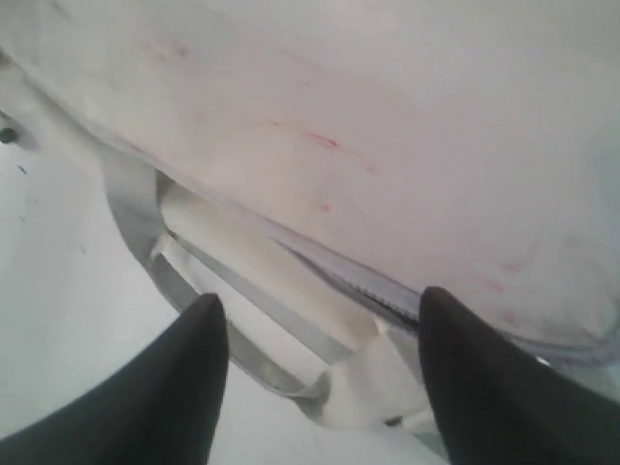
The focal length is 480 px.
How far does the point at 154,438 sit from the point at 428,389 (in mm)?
64

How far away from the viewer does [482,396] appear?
0.259 feet

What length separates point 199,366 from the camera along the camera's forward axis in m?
0.096

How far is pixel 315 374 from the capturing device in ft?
1.006

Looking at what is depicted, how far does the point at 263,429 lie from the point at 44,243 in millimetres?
216

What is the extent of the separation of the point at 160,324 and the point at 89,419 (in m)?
0.284

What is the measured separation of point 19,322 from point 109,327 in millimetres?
80

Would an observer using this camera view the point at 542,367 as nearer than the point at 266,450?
Yes

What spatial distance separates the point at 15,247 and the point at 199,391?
1.139 feet

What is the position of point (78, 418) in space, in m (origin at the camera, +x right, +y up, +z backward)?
(-0.033, -0.030, -0.069)

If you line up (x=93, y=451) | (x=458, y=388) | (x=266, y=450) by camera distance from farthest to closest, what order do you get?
(x=266, y=450) > (x=458, y=388) > (x=93, y=451)

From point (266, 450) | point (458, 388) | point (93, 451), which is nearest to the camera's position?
point (93, 451)

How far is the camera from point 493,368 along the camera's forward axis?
0.080 metres

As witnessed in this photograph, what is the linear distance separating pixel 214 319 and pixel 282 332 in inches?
8.48

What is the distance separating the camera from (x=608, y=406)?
68mm

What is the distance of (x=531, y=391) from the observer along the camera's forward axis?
0.238ft

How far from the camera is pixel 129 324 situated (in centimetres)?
34.6

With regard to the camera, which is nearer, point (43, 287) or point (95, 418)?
point (95, 418)

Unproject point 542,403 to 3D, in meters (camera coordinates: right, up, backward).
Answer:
(0.033, -0.027, -0.069)

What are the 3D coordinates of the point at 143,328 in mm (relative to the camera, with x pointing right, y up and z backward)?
(-118, -84, -342)

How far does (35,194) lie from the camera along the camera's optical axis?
37.2cm

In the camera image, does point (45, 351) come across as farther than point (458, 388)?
Yes

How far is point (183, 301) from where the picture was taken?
333 mm
